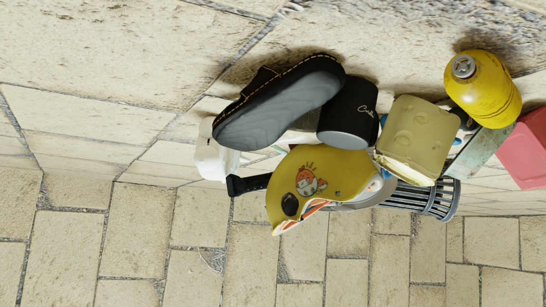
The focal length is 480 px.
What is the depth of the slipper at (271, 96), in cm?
69.7
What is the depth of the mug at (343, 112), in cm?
71.1
